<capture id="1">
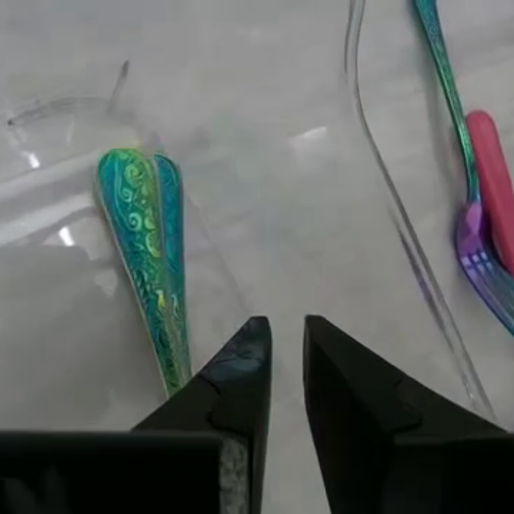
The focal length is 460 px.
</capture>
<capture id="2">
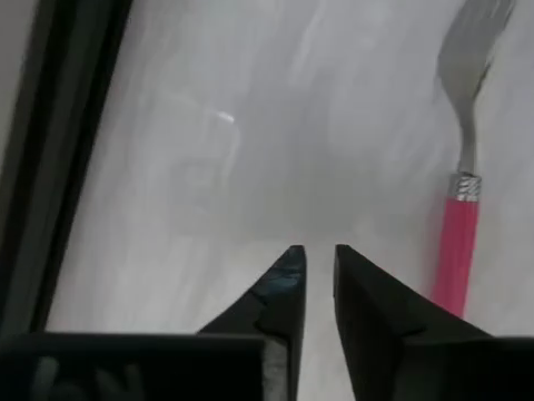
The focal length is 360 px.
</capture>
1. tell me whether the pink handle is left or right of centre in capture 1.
right
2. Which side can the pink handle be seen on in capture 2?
right
